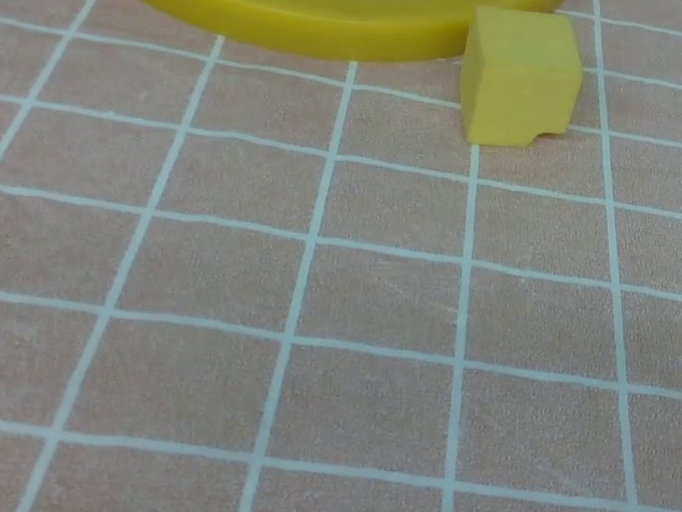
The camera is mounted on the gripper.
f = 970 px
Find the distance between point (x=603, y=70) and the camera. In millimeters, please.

About 400 millimeters

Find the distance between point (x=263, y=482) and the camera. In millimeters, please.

About 256 millimeters

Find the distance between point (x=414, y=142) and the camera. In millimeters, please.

About 358 millimeters

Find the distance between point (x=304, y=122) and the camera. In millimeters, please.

About 360 millimeters

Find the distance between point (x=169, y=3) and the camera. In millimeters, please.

About 392 millimeters

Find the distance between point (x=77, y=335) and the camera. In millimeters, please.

About 284 millimeters

